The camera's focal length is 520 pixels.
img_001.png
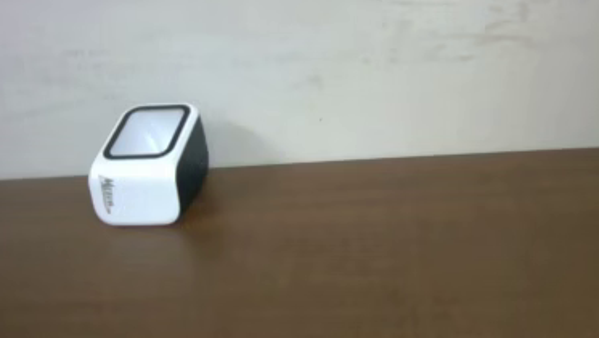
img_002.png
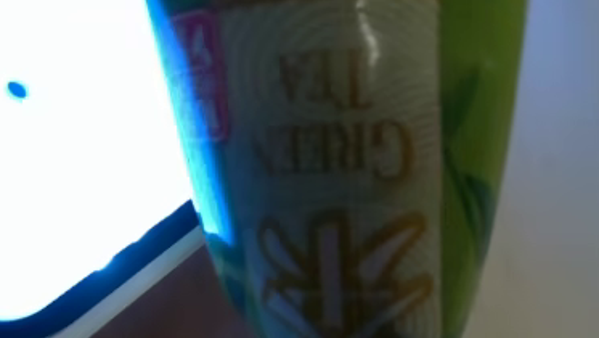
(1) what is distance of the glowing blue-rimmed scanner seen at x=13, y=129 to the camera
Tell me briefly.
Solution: Roughly 110 millimeters.
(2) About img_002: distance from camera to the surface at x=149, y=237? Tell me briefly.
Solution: 129 millimeters.
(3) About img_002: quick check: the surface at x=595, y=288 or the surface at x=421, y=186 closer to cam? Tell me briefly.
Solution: the surface at x=421, y=186
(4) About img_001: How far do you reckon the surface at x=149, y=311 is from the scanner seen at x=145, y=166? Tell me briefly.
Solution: Around 163 millimeters, point to point.
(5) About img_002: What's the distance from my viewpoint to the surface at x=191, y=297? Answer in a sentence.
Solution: It's about 236 millimeters away.
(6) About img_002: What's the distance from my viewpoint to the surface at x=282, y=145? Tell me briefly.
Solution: Looks like 65 millimeters.
